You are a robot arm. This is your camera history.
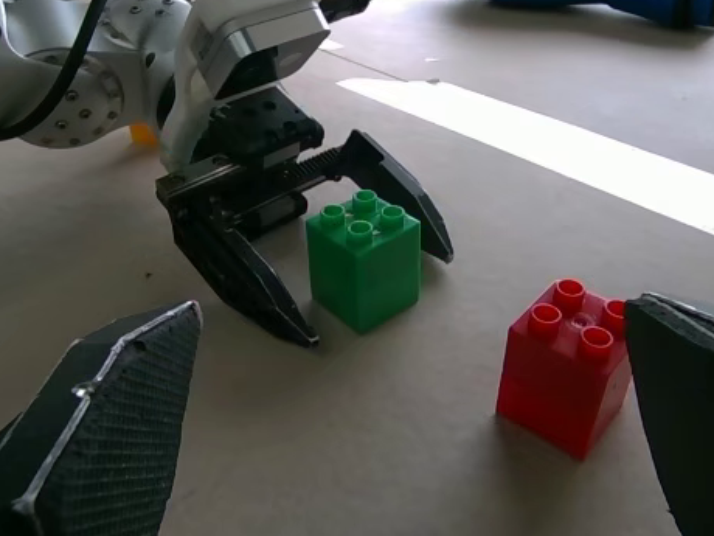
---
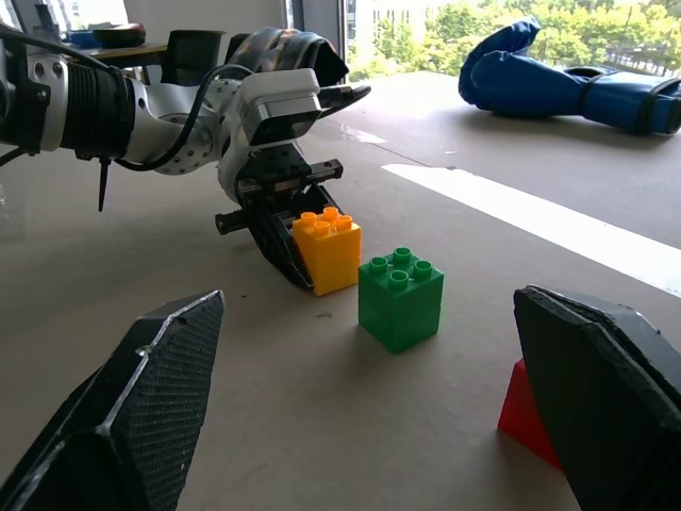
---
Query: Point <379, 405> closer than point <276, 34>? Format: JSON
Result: {"result": true}
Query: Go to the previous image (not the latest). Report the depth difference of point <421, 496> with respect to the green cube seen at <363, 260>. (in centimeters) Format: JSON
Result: {"result_cm": -3.7}
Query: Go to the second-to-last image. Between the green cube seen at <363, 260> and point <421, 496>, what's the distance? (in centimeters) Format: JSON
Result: {"result_cm": 7.9}
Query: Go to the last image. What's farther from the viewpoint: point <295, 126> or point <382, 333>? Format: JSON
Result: {"result": "point <295, 126>"}
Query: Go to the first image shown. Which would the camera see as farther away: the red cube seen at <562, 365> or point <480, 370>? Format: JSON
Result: {"result": "point <480, 370>"}
